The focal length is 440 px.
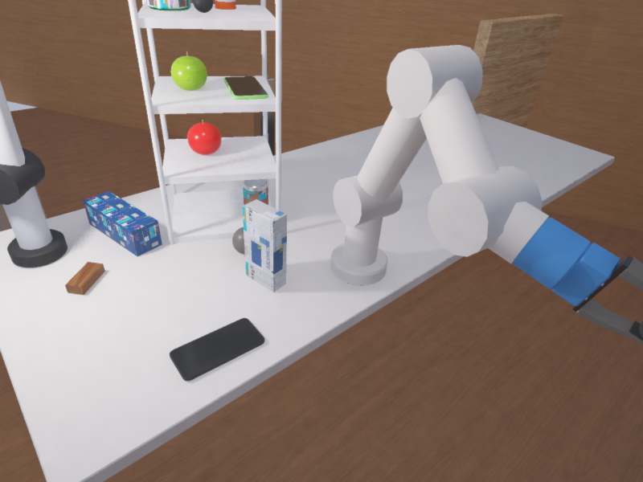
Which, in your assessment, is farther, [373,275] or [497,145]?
[497,145]

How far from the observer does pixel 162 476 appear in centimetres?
148.9

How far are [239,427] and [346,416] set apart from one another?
0.415 metres

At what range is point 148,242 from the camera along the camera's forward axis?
102.4 centimetres

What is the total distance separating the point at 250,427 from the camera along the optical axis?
1655 mm

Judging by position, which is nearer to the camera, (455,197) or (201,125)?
(455,197)

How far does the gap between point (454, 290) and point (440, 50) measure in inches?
75.01

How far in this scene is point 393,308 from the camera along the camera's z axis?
2.245 metres

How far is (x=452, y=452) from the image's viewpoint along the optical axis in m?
1.619

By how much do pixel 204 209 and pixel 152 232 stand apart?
18.6cm

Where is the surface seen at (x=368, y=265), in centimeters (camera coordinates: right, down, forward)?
(10.5, 5.5, 98.0)

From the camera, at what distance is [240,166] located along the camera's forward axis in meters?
1.039

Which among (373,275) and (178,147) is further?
(178,147)

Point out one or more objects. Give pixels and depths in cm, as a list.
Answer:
- phone (245, 87): 99.2 cm
- box (123, 222): 100.4 cm
- block (85, 278): 90.9 cm

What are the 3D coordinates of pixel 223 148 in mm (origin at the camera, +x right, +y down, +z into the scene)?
(-250, -238, 1122)

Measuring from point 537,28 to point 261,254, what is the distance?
1.899 m

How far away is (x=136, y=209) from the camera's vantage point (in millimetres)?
1055

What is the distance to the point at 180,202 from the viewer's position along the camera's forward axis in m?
1.200
